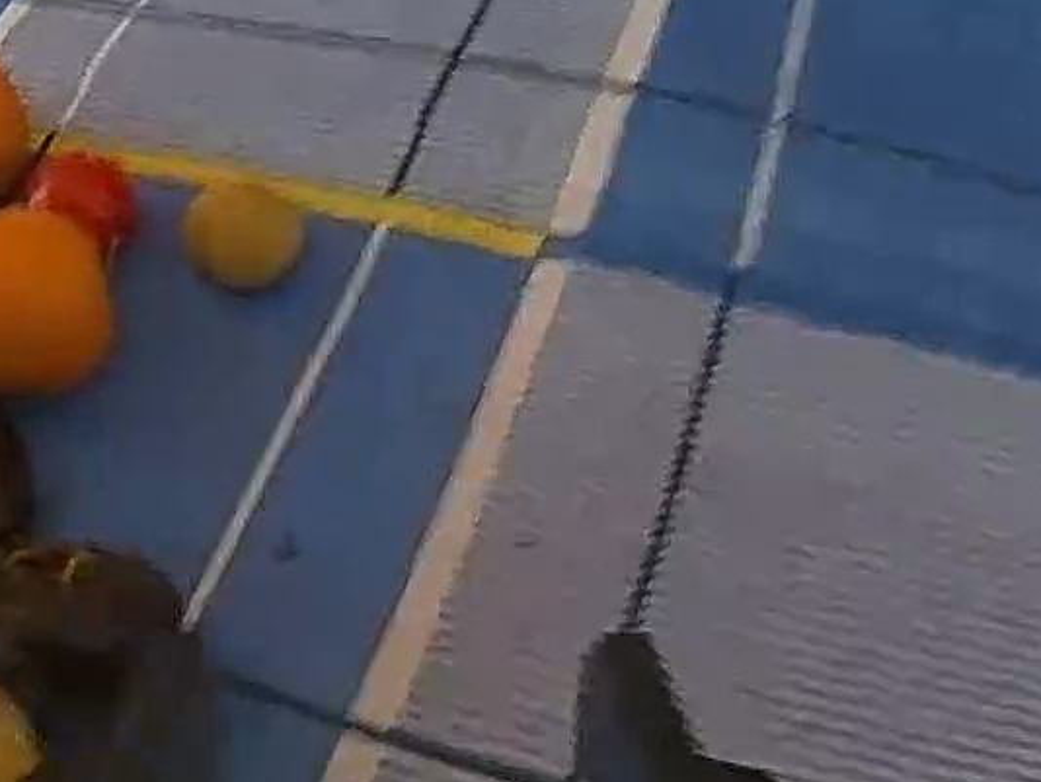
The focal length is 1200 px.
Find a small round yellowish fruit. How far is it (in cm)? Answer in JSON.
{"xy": [242, 236], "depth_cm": 24.6}
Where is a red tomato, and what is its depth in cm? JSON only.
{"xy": [90, 192], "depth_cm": 25.3}
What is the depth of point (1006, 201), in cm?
23.8
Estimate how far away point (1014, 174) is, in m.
0.242
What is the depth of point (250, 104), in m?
0.288
